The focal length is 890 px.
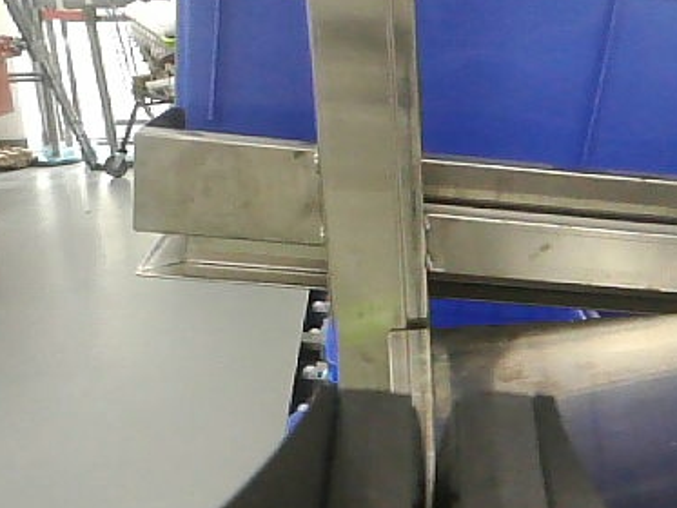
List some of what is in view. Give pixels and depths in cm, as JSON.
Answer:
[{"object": "steel post", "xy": [363, 133], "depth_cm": 52.8}]

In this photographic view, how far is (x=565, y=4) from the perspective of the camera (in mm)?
634

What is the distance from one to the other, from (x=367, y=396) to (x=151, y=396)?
5.639 feet

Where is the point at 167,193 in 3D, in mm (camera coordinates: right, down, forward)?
(-109, -39, 593)

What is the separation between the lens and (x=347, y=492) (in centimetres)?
9.2

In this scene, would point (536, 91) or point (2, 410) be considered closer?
point (536, 91)

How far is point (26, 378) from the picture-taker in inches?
74.72

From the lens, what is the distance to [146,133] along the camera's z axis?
60.0 cm

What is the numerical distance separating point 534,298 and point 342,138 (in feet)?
0.538

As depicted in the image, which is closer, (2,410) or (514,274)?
(514,274)

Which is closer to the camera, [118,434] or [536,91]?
[536,91]

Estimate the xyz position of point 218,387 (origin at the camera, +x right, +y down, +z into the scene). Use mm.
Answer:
(-233, 262, 1793)

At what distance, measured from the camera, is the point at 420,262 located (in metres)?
0.555

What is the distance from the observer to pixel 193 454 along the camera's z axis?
5.070 ft

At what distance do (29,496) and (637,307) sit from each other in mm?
1150

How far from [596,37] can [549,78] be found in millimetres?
44

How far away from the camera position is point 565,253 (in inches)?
22.19

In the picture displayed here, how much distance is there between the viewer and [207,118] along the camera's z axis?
25.89 inches
